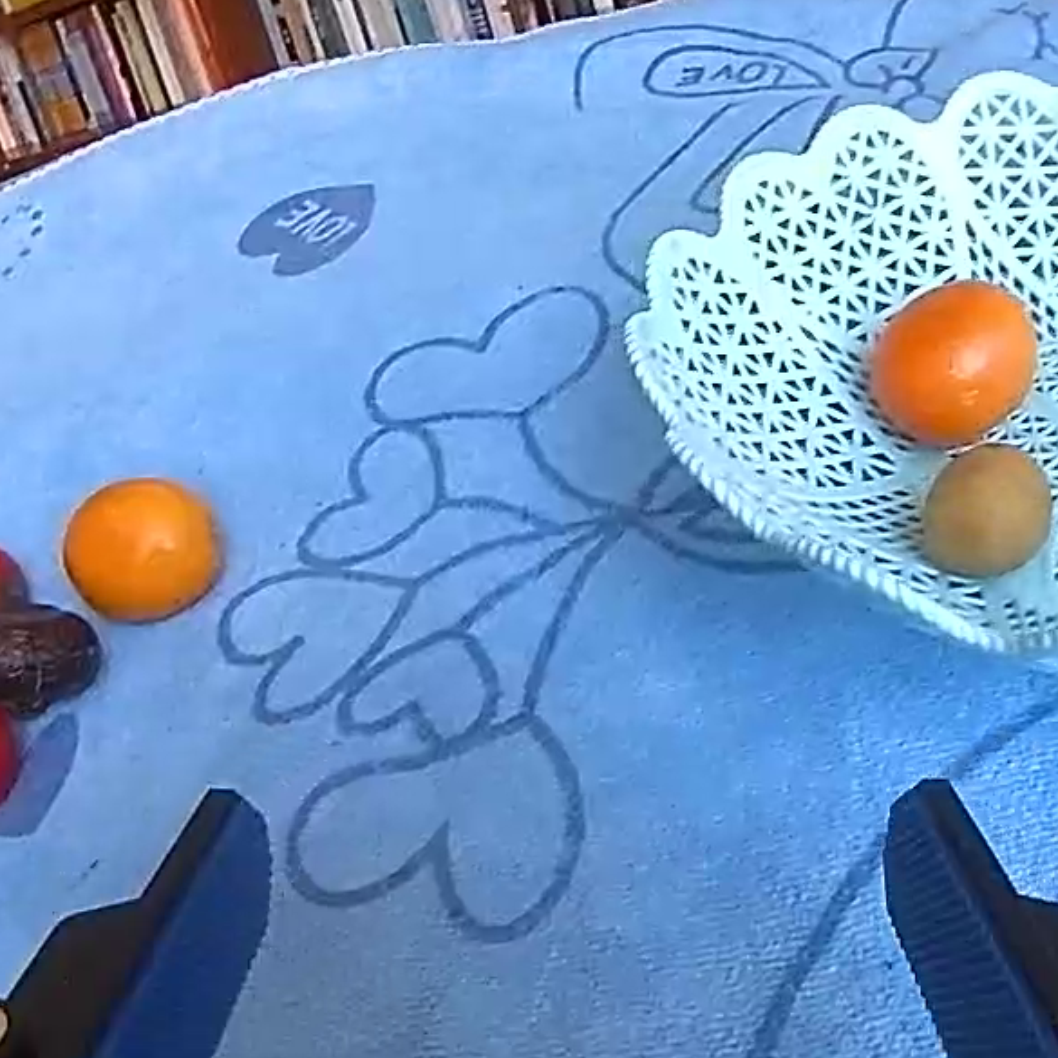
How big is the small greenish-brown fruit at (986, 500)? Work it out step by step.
Real span ≈ 2.7 cm
Opposite edges: (980, 580), (991, 445)
Span in the image = √((991 − 980)² + (580 − 445)²) = 135 px
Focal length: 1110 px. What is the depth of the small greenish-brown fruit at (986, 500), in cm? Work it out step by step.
Depth = focal length × real span ÷ span in the image = 1110 × 2.7 ÷ 135 = 22.2 cm
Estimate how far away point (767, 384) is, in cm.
25.4
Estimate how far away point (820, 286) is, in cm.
28.0
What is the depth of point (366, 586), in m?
0.264
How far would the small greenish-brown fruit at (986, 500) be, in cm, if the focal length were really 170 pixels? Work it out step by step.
Depth = focal length × real span ÷ span in the image = 170 × 2.7 ÷ 135 = 3.4 cm
